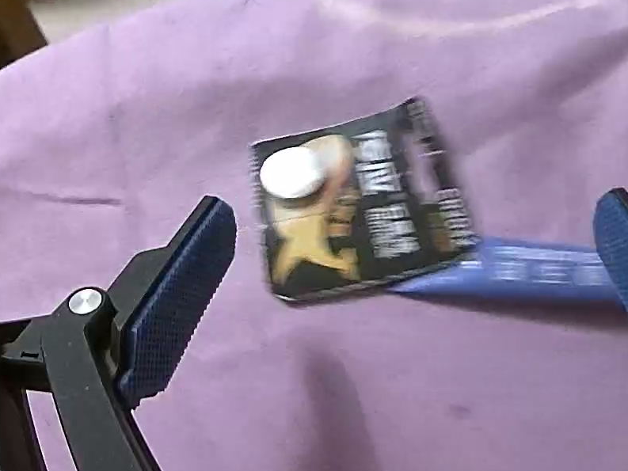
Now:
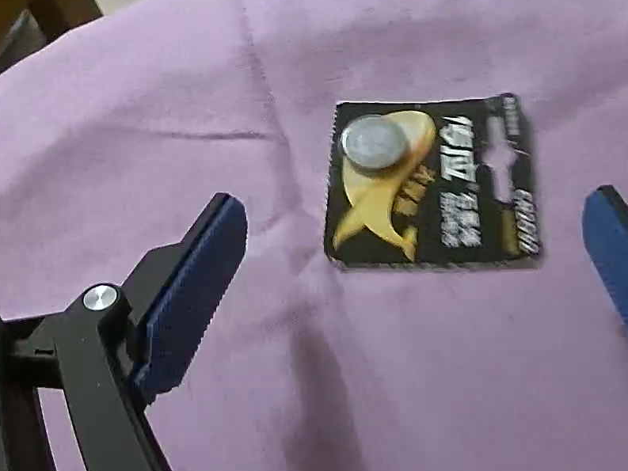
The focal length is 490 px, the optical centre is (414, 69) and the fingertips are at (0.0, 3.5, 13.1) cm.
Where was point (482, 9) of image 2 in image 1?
[336, 63]
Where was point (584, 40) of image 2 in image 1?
[452, 90]
